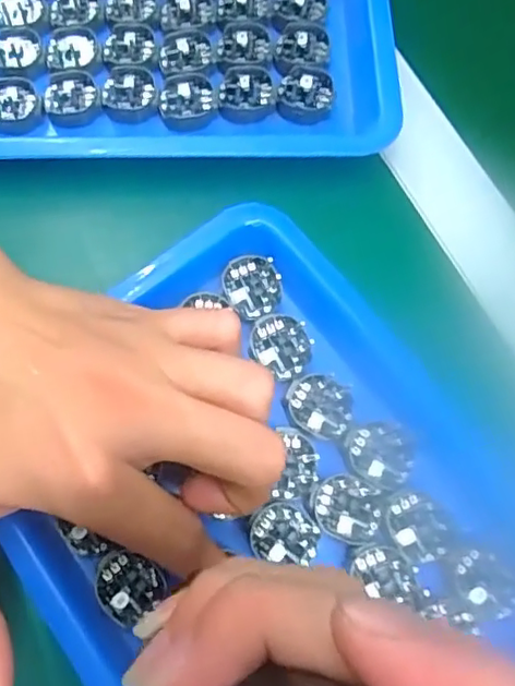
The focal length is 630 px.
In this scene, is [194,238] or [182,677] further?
[194,238]

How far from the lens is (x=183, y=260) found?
27.2cm

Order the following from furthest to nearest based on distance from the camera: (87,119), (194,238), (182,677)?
1. (87,119)
2. (194,238)
3. (182,677)

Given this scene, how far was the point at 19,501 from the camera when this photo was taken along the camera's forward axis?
194 mm

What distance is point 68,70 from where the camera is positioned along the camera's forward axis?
0.299 metres

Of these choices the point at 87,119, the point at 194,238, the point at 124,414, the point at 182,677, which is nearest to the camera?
the point at 182,677

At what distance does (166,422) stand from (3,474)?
0.174ft

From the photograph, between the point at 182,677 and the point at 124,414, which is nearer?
the point at 182,677

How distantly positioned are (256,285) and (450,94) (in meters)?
1.815

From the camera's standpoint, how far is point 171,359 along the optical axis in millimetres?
216

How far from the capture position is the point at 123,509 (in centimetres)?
19.8

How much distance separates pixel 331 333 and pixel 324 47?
0.146 m

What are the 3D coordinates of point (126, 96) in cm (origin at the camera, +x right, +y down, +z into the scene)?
(-6.7, -12.4, 30.0)

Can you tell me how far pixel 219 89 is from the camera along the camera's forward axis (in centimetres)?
30.7

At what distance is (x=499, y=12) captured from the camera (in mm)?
1671

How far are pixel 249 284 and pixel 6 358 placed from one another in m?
0.120

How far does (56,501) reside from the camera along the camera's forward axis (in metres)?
0.193

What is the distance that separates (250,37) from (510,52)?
5.267 feet

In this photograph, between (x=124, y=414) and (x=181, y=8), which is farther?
(x=181, y=8)

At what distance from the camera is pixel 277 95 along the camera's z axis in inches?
12.29

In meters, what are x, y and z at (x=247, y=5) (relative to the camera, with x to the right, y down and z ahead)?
(-0.007, -0.178, 0.320)

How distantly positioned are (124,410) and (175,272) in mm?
93

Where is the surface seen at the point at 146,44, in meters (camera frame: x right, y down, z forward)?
(-0.058, -0.155, 0.308)
